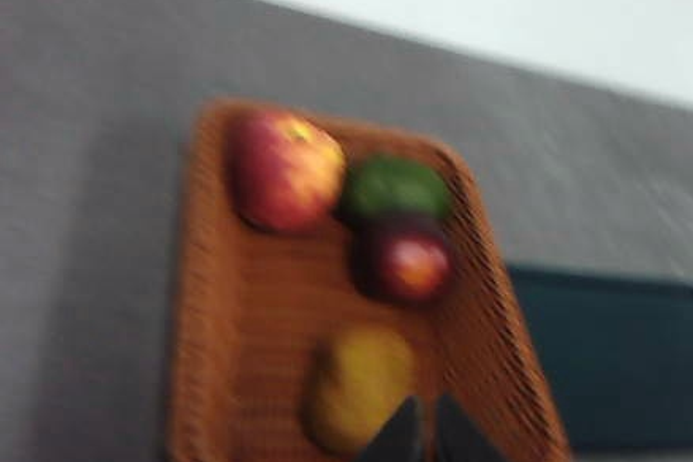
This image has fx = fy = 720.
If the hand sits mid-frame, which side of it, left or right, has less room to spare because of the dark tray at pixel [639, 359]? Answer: Right
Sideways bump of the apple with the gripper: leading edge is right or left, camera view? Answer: Left
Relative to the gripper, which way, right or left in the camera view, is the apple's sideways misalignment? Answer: Left
